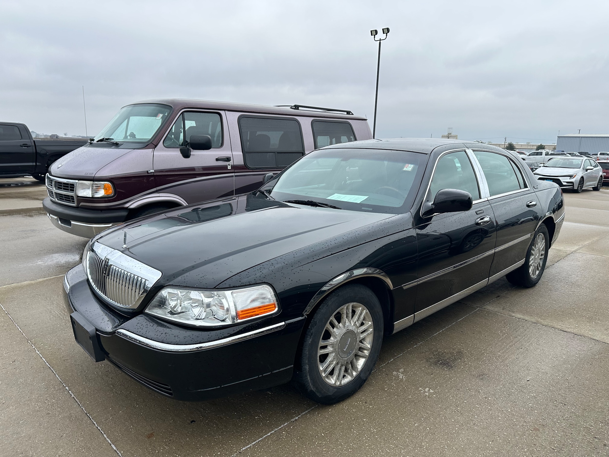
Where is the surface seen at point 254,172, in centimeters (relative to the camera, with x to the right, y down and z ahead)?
(-71, -80, 623)

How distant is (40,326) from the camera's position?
3.58 metres

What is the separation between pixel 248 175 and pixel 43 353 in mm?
3592

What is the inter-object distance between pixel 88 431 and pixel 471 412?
7.02ft

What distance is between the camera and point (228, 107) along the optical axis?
19.7 ft

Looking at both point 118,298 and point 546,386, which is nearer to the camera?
point 118,298

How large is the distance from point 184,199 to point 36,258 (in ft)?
6.66

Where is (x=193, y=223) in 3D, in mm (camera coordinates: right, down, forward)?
(-730, -30, 2885)

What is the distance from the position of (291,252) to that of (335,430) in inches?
39.1

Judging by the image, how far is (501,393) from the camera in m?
2.75

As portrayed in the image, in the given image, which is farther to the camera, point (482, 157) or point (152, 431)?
point (482, 157)

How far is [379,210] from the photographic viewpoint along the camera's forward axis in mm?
3027

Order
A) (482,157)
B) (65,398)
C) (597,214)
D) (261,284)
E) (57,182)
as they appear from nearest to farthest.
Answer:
(261,284), (65,398), (482,157), (57,182), (597,214)

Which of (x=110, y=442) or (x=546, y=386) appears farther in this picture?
(x=546, y=386)

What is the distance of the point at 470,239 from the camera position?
3.39m

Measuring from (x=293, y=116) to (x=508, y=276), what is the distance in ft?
12.7

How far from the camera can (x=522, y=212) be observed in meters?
4.11

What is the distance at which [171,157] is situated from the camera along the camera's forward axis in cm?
539

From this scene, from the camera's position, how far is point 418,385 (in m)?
2.83

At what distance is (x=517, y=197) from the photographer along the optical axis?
4.15 m

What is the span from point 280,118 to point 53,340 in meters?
4.43

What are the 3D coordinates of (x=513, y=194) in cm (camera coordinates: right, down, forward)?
(197, -32, 413)

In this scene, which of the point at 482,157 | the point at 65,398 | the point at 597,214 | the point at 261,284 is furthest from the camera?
the point at 597,214
